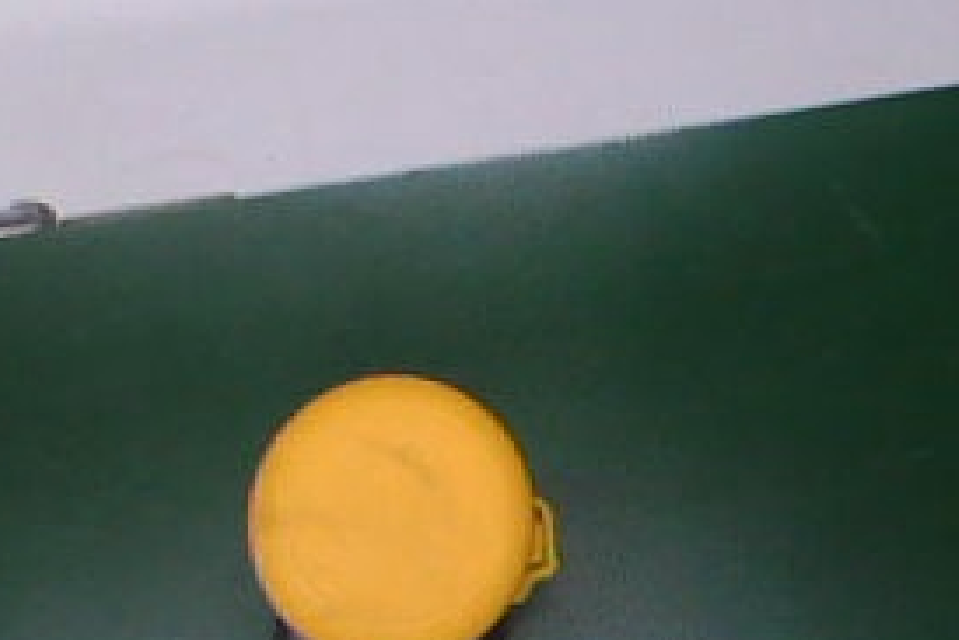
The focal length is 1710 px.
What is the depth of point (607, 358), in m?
0.312
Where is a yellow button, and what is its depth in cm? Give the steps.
Position in the image: (400, 522)
Endpoints: (262, 586), (522, 456)
Apparent size = √((522 - 262)² + (586 - 456)²) = 291 px
True size ≈ 4.0 cm
Depth = focal length · true size / apparent size = 1710 · 4.0 / 291 = 23.5 cm
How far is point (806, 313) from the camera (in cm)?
31.8
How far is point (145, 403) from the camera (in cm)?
30.6
